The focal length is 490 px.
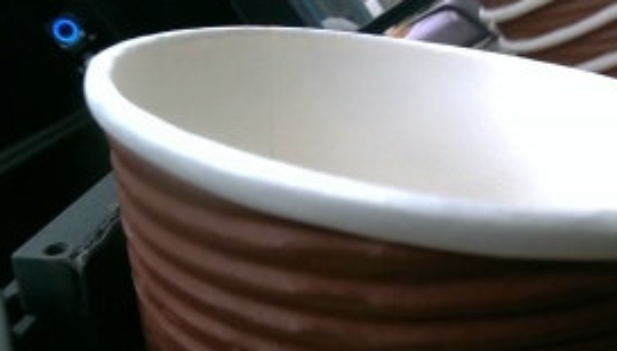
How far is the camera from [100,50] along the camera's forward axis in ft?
4.493

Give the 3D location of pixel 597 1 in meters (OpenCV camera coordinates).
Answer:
(0.085, -0.051, 0.135)

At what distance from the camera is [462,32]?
3188 millimetres

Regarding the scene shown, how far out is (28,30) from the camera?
1.309 metres

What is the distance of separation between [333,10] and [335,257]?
1699mm

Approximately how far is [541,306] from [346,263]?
0.018 meters

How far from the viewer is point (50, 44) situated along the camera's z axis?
4.365 ft

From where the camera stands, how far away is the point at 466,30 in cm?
317.0

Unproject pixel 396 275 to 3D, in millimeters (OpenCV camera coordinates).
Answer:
(8, 9, 43)

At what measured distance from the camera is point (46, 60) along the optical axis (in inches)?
52.33

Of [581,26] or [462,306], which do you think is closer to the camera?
[462,306]

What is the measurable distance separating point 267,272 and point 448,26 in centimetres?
345.9

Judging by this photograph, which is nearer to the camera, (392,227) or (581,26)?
(392,227)

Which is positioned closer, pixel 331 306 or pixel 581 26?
pixel 331 306

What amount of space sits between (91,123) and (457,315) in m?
1.391

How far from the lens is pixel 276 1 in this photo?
4.703 ft

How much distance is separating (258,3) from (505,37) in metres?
1.383

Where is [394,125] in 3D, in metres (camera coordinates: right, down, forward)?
(0.022, -0.013, 0.124)

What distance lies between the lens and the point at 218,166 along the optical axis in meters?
0.043

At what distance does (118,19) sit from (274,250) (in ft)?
4.983

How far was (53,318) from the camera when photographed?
0.213ft
